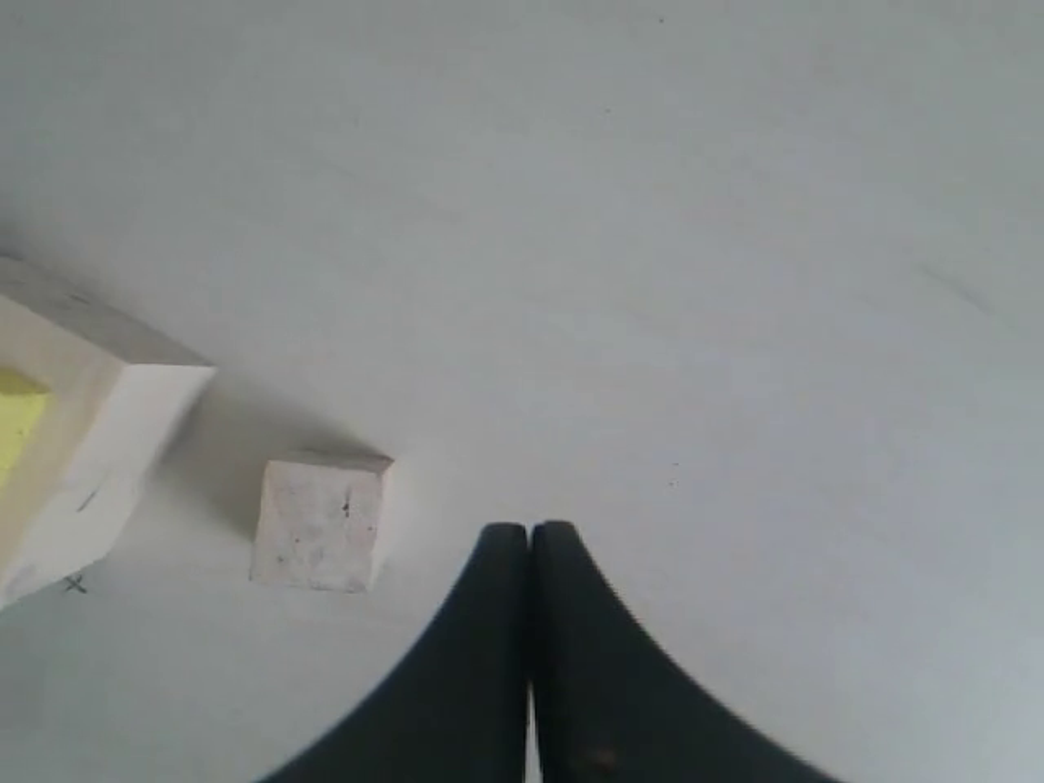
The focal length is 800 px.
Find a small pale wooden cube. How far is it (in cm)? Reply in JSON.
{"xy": [320, 498], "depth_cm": 26.1}
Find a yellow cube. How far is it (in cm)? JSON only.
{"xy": [30, 395], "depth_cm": 21.2}
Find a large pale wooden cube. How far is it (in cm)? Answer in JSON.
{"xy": [121, 384], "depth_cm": 22.7}
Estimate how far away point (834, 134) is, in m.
0.321
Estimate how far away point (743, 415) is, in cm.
31.0
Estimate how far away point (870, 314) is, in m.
0.316
